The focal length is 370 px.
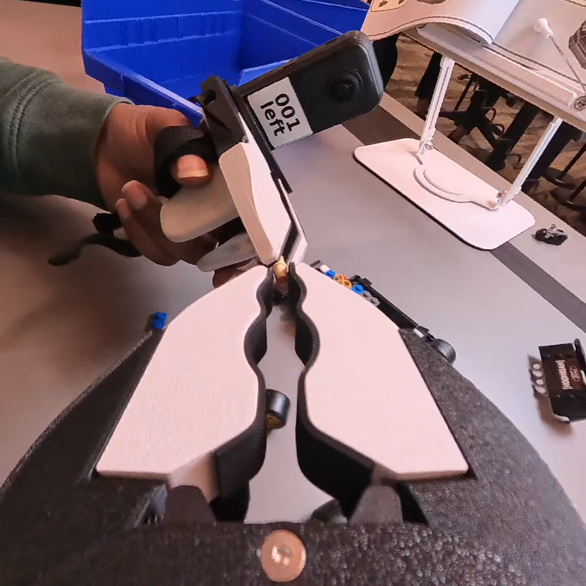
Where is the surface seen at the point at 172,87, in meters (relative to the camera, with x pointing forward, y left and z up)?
(0.522, 0.171, 0.290)

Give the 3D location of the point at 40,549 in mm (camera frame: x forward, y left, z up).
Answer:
(52, 36, -37)

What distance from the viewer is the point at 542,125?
11.298 ft

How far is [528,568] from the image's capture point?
53 mm

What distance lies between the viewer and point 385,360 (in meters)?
0.087

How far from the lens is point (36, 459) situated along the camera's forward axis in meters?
0.064

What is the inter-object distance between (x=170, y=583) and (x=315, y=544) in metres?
0.019

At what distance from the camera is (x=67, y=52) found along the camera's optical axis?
51.4 centimetres

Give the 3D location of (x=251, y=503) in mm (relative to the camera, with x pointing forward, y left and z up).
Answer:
(201, 23, -113)

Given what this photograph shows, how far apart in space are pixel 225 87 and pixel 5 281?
198 millimetres

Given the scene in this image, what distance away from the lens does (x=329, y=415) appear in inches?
2.90

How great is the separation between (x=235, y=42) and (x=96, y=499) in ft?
2.297

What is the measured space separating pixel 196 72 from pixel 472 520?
651 mm

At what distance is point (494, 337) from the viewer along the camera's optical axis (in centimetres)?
34.1

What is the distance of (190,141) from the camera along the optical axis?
17.1 cm

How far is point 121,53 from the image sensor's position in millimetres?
446
